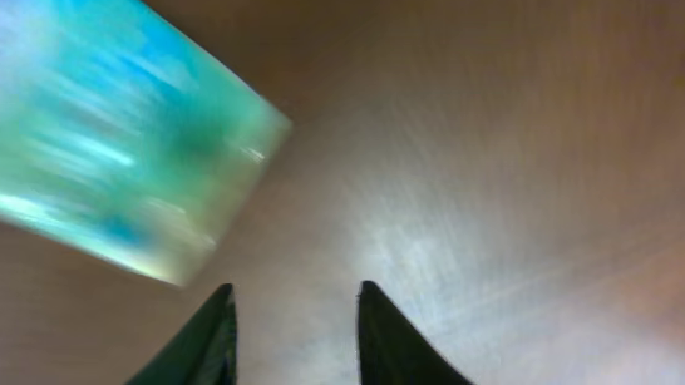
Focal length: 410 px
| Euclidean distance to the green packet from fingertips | 3 inches |
